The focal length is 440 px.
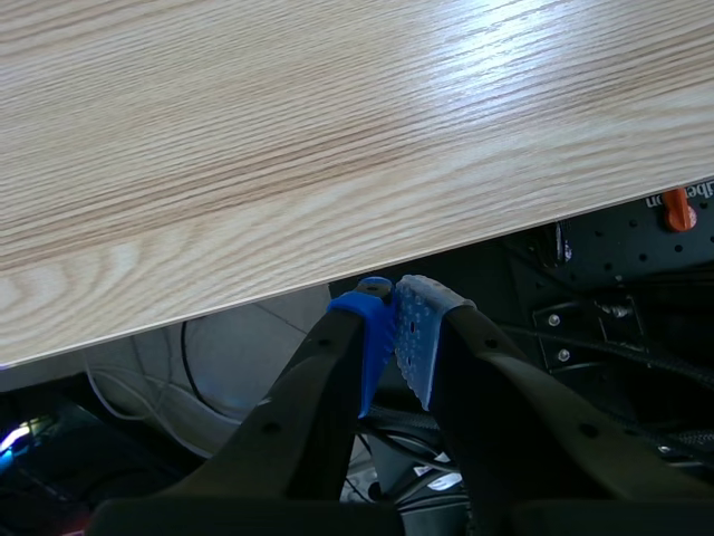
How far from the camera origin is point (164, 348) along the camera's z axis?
2.821 feet

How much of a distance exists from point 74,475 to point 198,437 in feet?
0.700

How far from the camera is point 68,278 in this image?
16.9 centimetres

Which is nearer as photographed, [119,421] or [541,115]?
[541,115]

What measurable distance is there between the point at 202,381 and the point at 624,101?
85.5 cm

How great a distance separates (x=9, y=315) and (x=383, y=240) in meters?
0.149

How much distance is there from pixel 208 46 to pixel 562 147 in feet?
0.463

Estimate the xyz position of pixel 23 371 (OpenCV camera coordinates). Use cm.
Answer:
(-67.2, 18.8, 86.7)

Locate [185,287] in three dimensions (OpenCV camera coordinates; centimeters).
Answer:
(-6.6, 0.4, 16.6)

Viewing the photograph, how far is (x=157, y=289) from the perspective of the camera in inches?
6.56

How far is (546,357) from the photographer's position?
1.187 feet

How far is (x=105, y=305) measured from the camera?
168mm

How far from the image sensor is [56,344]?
168 mm

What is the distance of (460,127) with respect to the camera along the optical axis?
0.162m

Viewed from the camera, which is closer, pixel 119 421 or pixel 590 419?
pixel 590 419

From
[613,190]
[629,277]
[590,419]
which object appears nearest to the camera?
[590,419]

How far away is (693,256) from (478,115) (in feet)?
1.006

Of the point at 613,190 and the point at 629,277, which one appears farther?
the point at 629,277

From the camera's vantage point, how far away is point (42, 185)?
172 mm

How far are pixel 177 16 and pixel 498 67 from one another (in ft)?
0.415

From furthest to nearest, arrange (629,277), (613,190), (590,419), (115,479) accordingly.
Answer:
1. (115,479)
2. (629,277)
3. (613,190)
4. (590,419)

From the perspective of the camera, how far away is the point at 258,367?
0.855 metres

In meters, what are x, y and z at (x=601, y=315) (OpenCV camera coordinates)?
(0.192, 0.030, 0.347)
